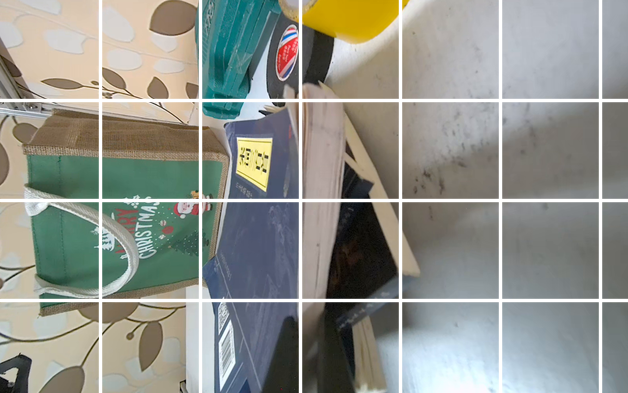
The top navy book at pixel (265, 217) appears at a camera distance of 15.0 centimetres.
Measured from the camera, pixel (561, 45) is 9.4 centimetres away.
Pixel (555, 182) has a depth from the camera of 9.7 centimetres.
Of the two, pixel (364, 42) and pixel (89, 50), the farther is pixel (89, 50).
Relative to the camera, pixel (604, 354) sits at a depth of 8.9 centimetres.
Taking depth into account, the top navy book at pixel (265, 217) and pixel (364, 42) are 12.6 centimetres apart.
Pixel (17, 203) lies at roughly 65.2 centimetres from the camera.
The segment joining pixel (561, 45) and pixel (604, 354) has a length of 9.5 centimetres.
